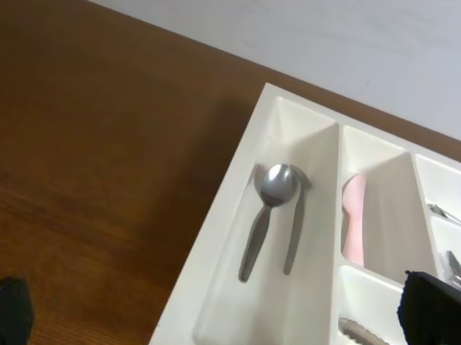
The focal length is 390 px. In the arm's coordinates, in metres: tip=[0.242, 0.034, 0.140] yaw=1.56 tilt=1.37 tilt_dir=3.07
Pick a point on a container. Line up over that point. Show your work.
Container: at (207, 239)
Where the gripper would land: below the image
Gap right in the image ~ 0.016 m
Gap up in the image ~ 0.077 m
Image right, in the arm's axes = (cos(yaw), sin(yaw)) = (cos(1.56), sin(1.56)) = (0.011, 1.000)
Image up, in the arm's axes = (-sin(yaw), cos(yaw)) = (-1.000, 0.011)
Move = gap right * image right + gap up * image up = 0.016 * (0.011, 1.000) + 0.077 * (-1.000, 0.011) = (-0.077, 0.017) m
Goal = tip + move = (0.242, 0.034) + (-0.077, 0.017) = (0.165, 0.051) m
Distance to move = sqrt((-0.077)**2 + 0.017**2) = 0.079 m
Lined up before moving (within 0.02 m)? 0.079 >= 0.02, so no
